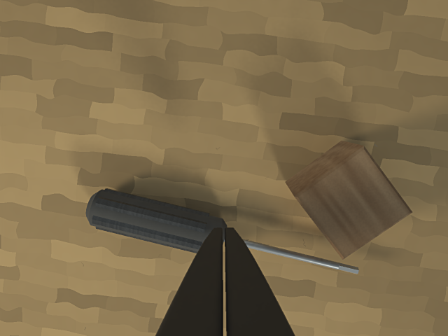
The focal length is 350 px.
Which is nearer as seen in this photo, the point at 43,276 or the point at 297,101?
the point at 297,101

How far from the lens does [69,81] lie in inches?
6.90

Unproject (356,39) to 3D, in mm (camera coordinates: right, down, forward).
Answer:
(63, -61, 164)

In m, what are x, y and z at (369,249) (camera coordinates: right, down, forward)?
(0.075, 0.042, 0.179)

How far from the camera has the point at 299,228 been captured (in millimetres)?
179

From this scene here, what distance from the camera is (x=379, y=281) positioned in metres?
0.181

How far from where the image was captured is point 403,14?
0.162m

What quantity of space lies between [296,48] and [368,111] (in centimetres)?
4.6

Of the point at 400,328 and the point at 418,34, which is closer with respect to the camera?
the point at 418,34

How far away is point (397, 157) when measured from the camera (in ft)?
0.562

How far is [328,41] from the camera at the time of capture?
0.165m

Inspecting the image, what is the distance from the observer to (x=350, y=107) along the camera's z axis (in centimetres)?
16.9

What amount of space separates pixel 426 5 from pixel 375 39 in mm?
27

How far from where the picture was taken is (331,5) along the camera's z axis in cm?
16.3

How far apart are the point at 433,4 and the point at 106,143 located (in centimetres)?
17.1

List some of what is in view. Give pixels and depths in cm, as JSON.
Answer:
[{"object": "cube", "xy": [348, 197], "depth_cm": 14.1}, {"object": "screwdriver", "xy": [172, 225], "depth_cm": 16.3}]

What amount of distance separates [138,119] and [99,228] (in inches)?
2.27
